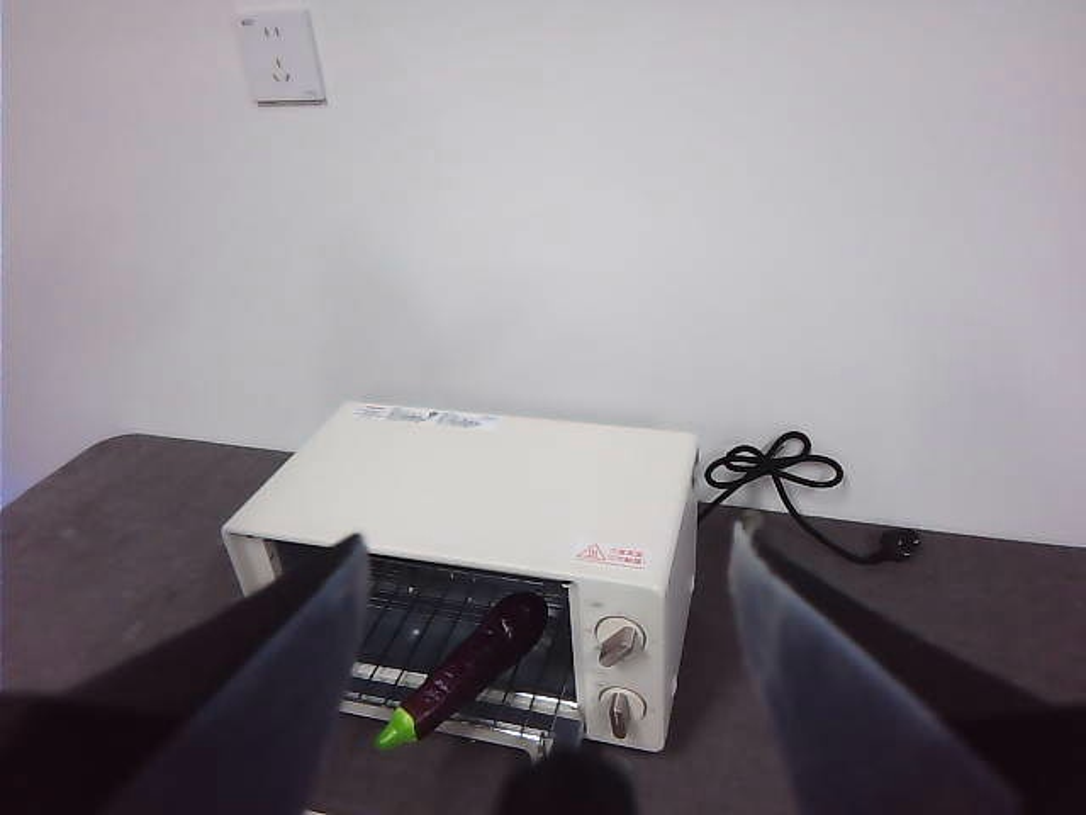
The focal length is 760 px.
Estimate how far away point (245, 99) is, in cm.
84.5
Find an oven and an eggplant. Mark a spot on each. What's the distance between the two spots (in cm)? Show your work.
Oven: at (484, 494), depth ~ 63.3 cm
Eggplant: at (460, 666), depth ~ 59.0 cm
Difference across the image ~ 12.8 cm
Depth difference = 63.3 - 59.0 = 4.3 cm
Total distance = sqrt(difference across the image**2 + depth difference**2) = sqrt(12.8**2 + 4.3**2) = 13.5 cm
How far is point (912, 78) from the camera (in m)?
0.67
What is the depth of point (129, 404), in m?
1.13
